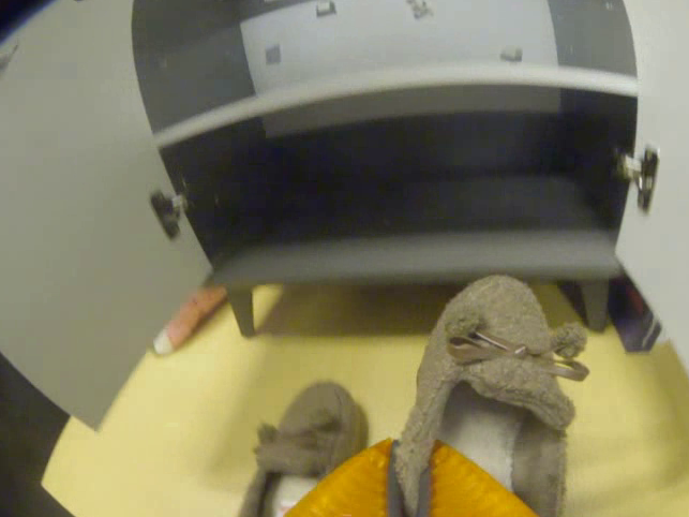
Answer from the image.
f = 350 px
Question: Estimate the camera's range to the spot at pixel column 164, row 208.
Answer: The image puts the spot at pixel column 164, row 208 at a depth of 338mm.

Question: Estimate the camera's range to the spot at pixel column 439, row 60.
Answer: The image puts the spot at pixel column 439, row 60 at a depth of 433mm.

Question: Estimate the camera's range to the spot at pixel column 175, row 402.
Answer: The image puts the spot at pixel column 175, row 402 at a depth of 381mm.

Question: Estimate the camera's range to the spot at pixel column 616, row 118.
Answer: The image puts the spot at pixel column 616, row 118 at a depth of 248mm.

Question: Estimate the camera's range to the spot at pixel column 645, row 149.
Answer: The image puts the spot at pixel column 645, row 149 at a depth of 186mm.

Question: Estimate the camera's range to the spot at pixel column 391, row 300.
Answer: The image puts the spot at pixel column 391, row 300 at a depth of 459mm.

